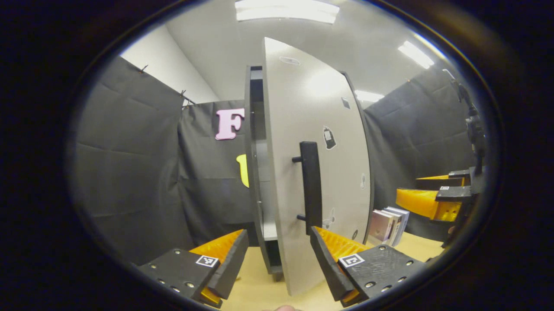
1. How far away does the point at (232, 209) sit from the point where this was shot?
718 mm.
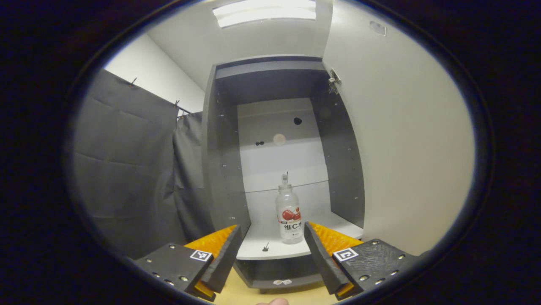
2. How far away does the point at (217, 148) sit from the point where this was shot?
360 mm.
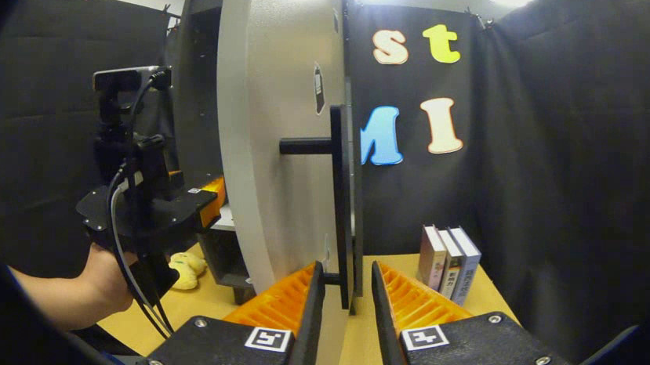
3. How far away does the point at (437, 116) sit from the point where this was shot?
1010 mm.
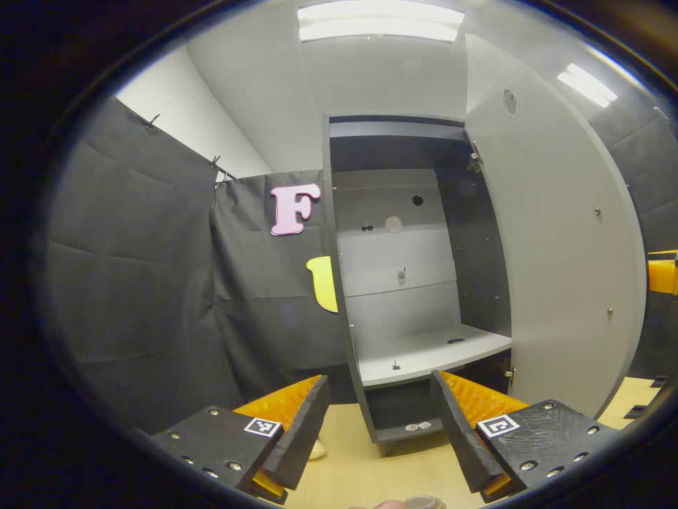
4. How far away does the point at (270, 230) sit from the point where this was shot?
641 mm.
